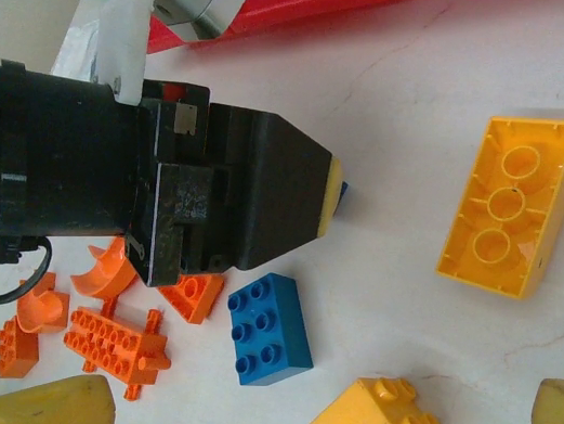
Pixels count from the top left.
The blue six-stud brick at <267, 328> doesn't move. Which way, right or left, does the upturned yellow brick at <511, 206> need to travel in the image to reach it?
Left.

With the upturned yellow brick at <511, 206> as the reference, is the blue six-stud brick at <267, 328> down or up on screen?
Down.

